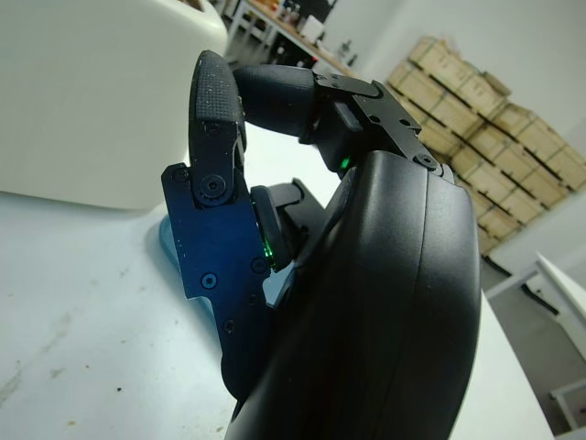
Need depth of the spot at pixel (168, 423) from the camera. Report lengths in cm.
15.3
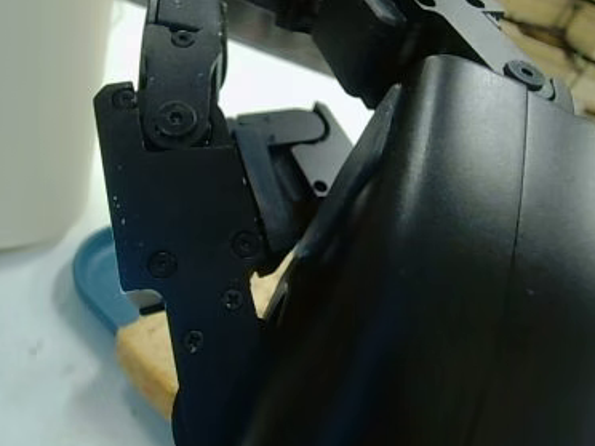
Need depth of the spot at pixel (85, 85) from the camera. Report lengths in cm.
21.3
